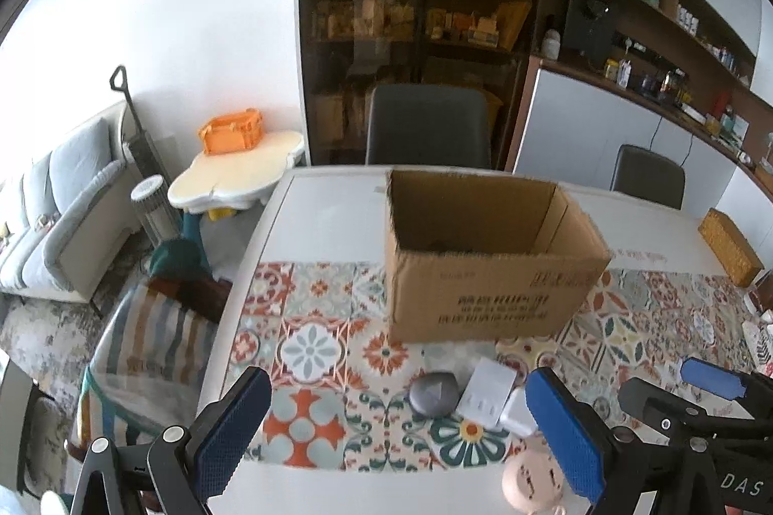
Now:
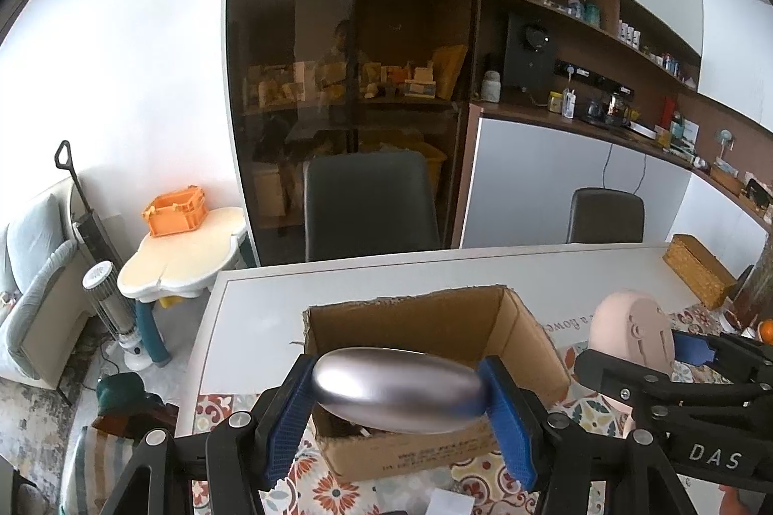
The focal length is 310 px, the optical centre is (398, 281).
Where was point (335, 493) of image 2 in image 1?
[385, 353]
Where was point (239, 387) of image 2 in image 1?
[301, 258]
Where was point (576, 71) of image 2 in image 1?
[633, 45]
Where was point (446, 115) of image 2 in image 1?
[505, 69]
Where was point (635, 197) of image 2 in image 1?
[678, 166]
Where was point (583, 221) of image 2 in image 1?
[626, 173]
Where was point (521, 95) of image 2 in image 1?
[579, 58]
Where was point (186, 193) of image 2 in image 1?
[244, 115]
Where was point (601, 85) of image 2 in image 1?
[657, 63]
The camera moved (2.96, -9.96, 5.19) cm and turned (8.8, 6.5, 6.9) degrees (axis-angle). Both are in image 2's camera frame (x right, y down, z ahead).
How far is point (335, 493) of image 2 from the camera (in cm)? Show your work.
Same point in image 1: (385, 353)
Lens distortion: too large to triangulate
Depth ≈ 29.0 cm
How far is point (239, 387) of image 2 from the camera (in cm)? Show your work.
Same point in image 1: (301, 258)
Lens distortion: too large to triangulate
Depth ≈ 38.7 cm
